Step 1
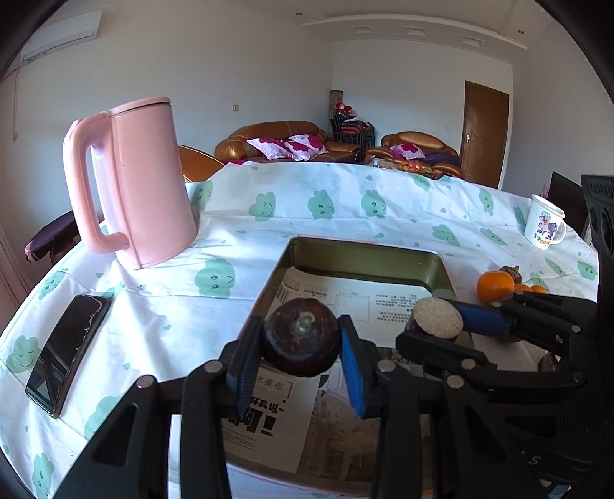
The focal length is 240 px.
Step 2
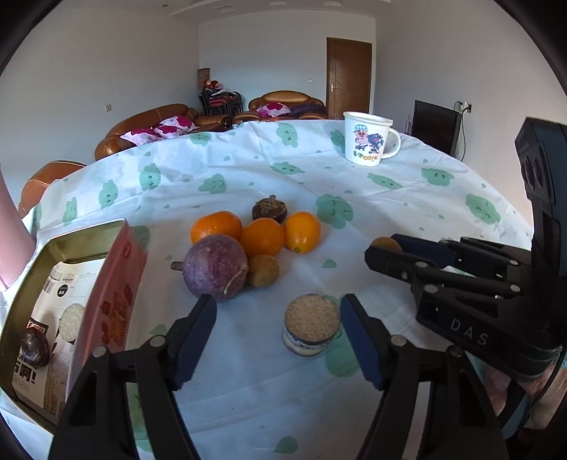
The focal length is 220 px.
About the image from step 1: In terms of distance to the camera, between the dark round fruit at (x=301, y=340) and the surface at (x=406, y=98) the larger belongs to the surface at (x=406, y=98).
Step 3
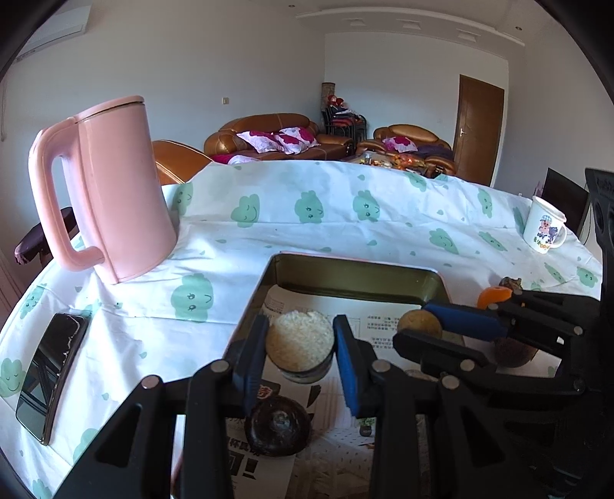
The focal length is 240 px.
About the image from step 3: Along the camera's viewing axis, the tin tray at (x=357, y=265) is 194 millimetres out.
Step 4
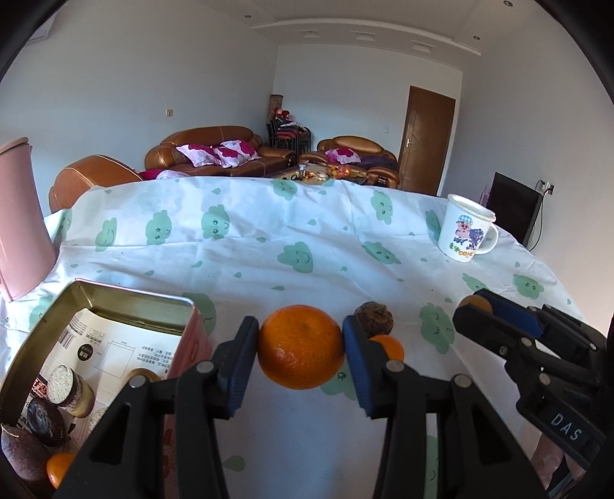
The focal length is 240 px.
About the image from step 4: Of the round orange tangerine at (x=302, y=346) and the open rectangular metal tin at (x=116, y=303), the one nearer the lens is the round orange tangerine.
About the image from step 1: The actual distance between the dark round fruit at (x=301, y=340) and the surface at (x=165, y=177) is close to 271 millimetres.
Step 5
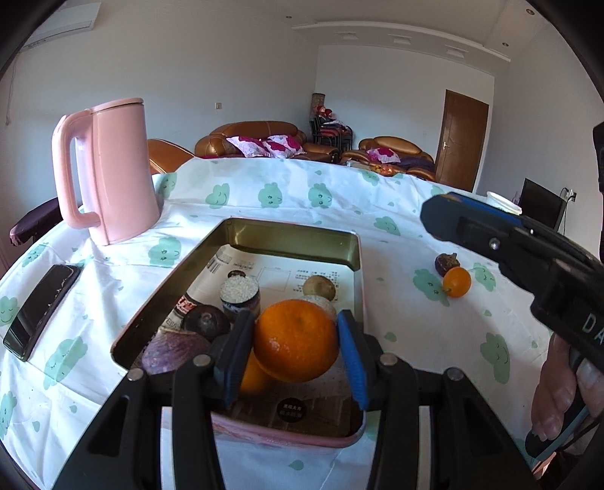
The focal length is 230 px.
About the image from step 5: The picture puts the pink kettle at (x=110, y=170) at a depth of 229 millimetres.
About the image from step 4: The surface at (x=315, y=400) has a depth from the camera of 144 millimetres.
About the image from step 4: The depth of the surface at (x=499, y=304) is 110 millimetres.
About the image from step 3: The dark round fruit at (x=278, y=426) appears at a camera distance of 105 millimetres.
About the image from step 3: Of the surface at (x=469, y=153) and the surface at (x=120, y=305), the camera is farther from the surface at (x=469, y=153).
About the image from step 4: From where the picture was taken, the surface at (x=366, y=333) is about 186 millimetres away.
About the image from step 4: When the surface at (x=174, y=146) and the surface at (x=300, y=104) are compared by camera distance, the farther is the surface at (x=300, y=104).
